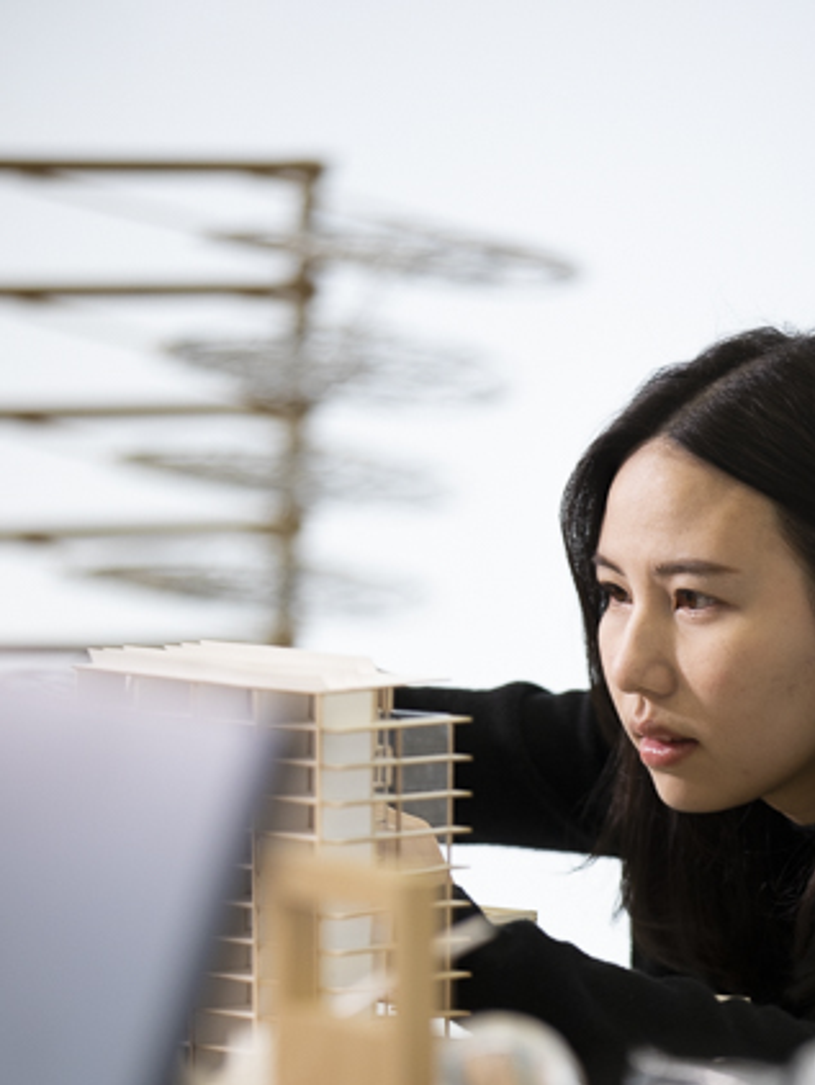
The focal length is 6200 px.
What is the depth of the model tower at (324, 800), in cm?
260.8
